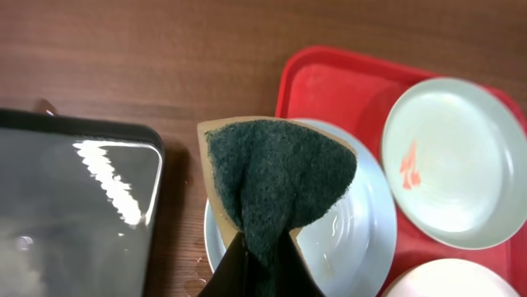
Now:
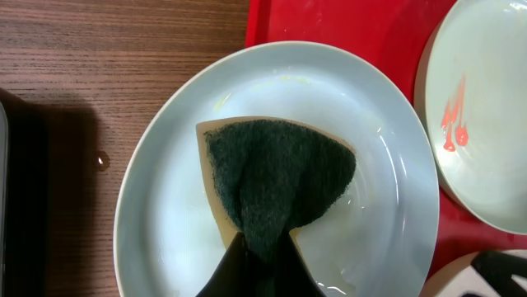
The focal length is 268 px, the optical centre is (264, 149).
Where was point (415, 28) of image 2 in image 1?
[379, 111]
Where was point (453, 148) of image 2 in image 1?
[409, 188]
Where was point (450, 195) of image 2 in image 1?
[409, 220]
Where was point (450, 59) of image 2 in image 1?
[403, 130]
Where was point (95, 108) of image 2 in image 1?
[189, 152]
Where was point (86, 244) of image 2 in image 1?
[175, 230]
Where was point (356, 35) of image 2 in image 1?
[340, 115]
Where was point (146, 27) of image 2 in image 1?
[219, 110]
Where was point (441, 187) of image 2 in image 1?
[401, 213]
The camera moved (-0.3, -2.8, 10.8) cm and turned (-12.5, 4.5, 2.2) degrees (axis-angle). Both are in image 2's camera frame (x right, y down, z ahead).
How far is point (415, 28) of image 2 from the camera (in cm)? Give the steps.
In image 1: (379, 111)
Lens distortion: small
With the camera's turn undone = (379, 111) rotated by (12.5, -4.5, -2.2) degrees = (358, 46)
Disparity in x = 358 − 415 = -57 px
Pixels from centre = 358 − 264 = 94 px
Depth = (focal length × move right − pixels from centre × move ahead) / disparity = (268 × (-0.3) − 94 × 10.8) / (-57) = (-80.4 − 1015.2) / (-57) = -1095.6 / (-57) = 19.2 cm
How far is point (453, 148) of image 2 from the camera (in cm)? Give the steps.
In image 1: (409, 188)
Lens distortion: small
With the camera's turn undone = (409, 188) rotated by (12.5, -4.5, -2.2) degrees = (382, 124)
Disparity in x = 382 − 453 = -71 px
Pixels from centre = 382 − 264 = 118 px
Depth = (focal length × move right − pixels from centre × move ahead) / disparity = (268 × (-0.3) − 118 × 10.8) / (-71) = (-80.4 − 1274.4) / (-71) = -1354.8 / (-71) = 19.1 cm
